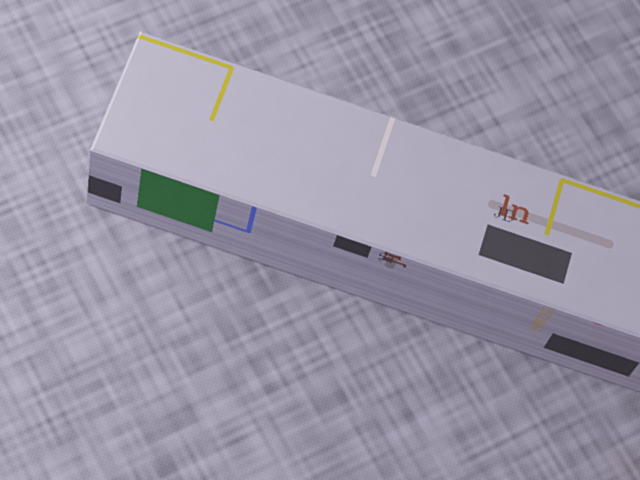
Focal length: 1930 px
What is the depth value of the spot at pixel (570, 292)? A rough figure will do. 58 centimeters
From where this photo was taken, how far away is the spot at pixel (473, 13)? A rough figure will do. 66 centimeters
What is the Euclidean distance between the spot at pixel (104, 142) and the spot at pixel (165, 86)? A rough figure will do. 3 centimeters
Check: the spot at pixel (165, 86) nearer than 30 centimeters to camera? no
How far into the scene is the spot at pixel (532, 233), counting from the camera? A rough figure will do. 59 centimeters
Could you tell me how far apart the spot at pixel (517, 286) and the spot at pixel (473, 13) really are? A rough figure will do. 13 centimeters
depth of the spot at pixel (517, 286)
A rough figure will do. 58 centimeters
